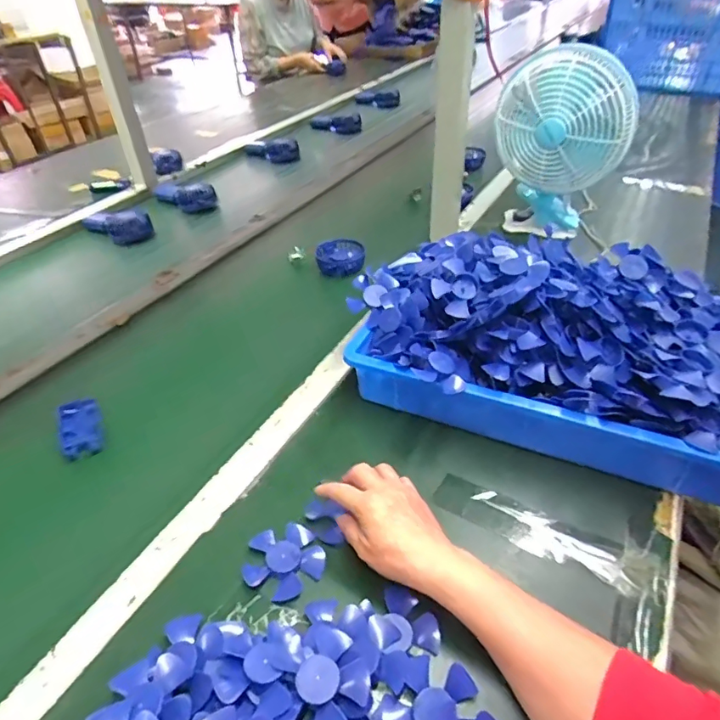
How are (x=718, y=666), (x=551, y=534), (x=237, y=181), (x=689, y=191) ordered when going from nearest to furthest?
(x=551, y=534) < (x=718, y=666) < (x=689, y=191) < (x=237, y=181)

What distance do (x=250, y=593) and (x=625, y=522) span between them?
358 millimetres

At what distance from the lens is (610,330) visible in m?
0.506

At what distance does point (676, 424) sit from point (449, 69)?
55.8 cm

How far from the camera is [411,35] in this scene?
2.183 m

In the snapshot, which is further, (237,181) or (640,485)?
(237,181)

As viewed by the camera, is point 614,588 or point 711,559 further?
point 711,559

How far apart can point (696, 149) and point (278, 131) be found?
1108mm

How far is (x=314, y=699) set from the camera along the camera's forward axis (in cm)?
35.5

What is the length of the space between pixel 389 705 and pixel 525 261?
0.439 m

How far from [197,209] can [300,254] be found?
0.360 metres

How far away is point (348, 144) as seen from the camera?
140.2 centimetres

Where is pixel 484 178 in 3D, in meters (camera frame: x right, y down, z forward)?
(0.290, -0.422, 1.169)

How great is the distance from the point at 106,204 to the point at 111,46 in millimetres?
311

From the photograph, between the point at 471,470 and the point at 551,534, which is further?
the point at 471,470

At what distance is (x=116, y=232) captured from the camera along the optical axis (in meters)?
0.993

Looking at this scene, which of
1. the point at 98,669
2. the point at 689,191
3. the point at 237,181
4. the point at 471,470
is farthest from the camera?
the point at 237,181

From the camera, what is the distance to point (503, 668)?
0.373m

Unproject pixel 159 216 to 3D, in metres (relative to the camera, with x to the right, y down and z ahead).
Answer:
(-0.436, -0.312, 1.089)

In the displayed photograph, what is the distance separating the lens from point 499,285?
1.884 ft

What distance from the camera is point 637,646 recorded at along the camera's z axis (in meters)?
0.407

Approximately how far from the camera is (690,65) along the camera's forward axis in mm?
1446

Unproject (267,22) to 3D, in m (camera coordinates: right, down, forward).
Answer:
(-0.352, -1.290, 1.917)
